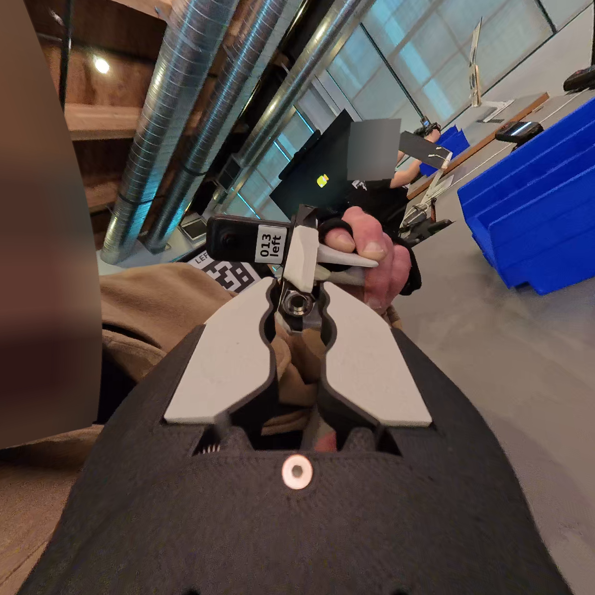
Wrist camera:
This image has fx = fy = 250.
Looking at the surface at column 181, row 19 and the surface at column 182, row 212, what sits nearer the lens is the surface at column 181, row 19.
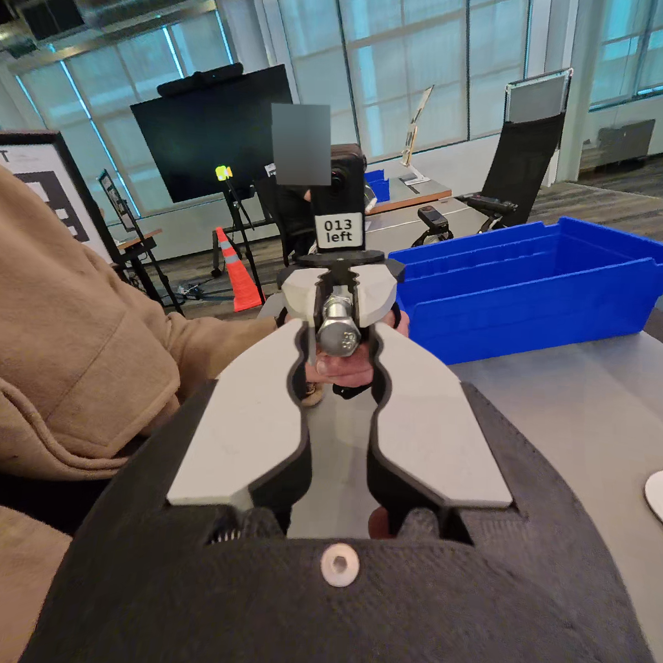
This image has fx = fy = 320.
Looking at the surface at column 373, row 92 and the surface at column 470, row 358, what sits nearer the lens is the surface at column 470, row 358.
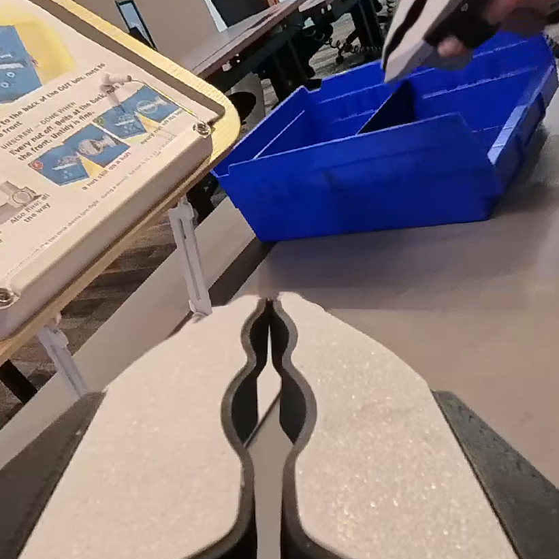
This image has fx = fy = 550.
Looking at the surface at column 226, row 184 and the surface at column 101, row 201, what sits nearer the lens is the surface at column 101, row 201.
